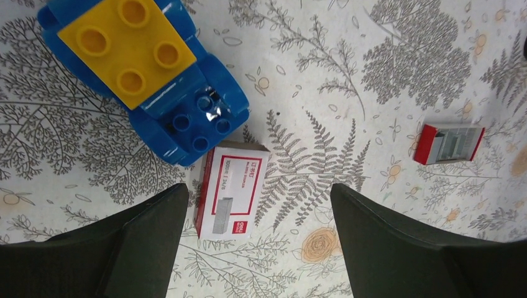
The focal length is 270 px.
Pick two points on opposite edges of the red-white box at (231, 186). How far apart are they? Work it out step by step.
Real size ≈ 6.9 cm
Edge pixels: (221, 239), (240, 142)
Size in the image = √((240 − 221)² + (239 − 142)²) = 99 px
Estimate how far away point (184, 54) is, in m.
0.10
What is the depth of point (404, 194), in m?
0.27
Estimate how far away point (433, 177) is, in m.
0.27
